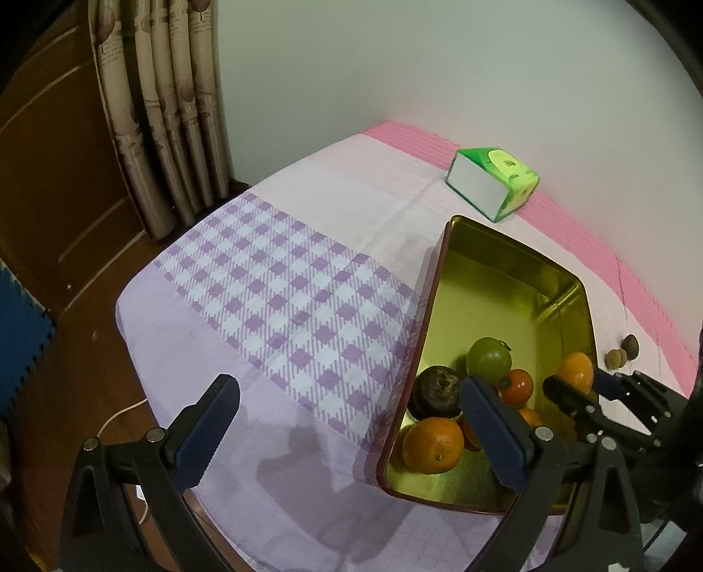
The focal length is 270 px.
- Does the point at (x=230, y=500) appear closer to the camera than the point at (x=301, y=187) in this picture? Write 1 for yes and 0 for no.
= 1
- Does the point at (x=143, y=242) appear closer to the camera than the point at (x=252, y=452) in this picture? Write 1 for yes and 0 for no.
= 0
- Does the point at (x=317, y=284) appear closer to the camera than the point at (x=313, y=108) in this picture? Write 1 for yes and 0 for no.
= 1
